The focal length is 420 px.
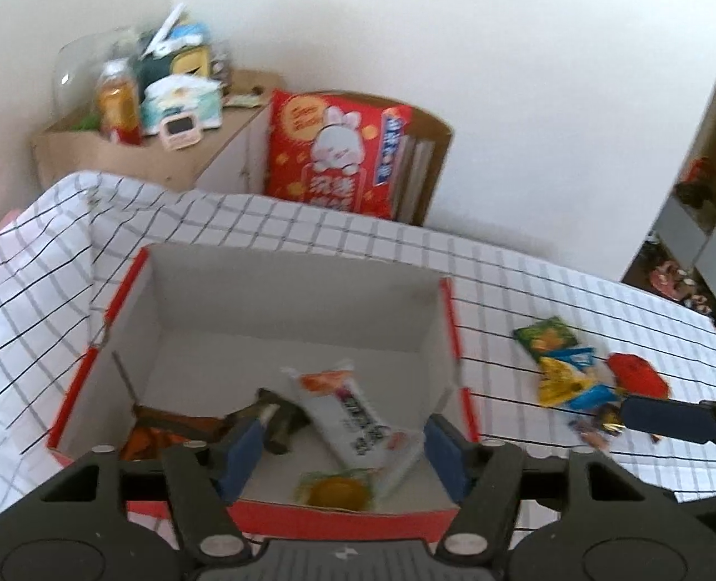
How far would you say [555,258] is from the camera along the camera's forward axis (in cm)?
131.0

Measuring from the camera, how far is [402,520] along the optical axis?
0.209 metres

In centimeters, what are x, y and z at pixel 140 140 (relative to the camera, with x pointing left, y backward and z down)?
(36.4, -60.4, -26.1)

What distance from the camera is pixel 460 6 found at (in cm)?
85.2

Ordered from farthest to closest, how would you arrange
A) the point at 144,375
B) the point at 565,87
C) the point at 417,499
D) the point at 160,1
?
the point at 565,87
the point at 160,1
the point at 144,375
the point at 417,499

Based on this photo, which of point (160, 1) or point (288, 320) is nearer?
point (288, 320)

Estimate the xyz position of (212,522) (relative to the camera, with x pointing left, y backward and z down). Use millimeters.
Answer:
(25, -60, 40)

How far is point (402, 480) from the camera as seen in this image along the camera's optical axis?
0.318m

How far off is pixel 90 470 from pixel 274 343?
13.33 inches

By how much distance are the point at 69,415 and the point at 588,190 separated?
135.2cm

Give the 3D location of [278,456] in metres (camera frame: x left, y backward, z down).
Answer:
(0.065, -0.317, 0.136)

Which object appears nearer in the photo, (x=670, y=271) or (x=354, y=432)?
(x=354, y=432)

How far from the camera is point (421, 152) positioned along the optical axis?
3.505 ft

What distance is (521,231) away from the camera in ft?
4.152

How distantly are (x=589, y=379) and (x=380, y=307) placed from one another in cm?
24.1

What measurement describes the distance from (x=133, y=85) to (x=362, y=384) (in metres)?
0.581

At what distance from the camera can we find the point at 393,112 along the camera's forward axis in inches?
39.15

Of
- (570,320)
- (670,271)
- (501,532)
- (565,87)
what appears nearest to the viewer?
(501,532)

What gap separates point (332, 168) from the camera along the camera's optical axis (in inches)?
39.70

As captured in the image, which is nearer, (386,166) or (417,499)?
(417,499)

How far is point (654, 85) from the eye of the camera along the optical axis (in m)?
0.869

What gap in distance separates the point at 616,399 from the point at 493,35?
0.934 meters

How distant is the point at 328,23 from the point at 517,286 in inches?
32.98
